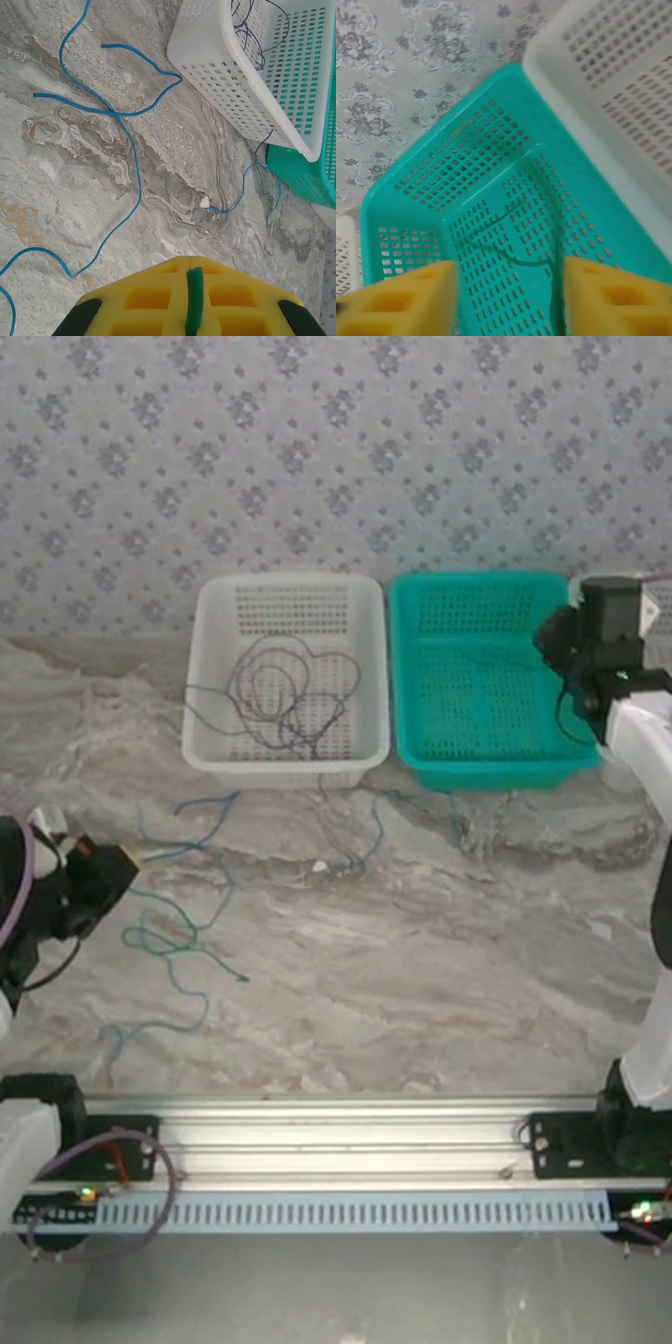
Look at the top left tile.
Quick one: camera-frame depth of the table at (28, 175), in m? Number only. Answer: 0.203
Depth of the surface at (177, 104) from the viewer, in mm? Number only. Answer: 316
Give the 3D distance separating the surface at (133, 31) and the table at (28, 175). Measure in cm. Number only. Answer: 17.0
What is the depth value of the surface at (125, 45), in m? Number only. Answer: 0.265
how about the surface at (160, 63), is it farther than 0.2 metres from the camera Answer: Yes
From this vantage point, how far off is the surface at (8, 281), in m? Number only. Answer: 0.193
